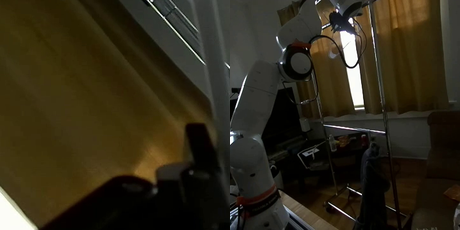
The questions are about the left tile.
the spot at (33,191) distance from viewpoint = 1.30 m.
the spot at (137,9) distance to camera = 1.94 m.
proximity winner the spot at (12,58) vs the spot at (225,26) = The spot at (12,58).
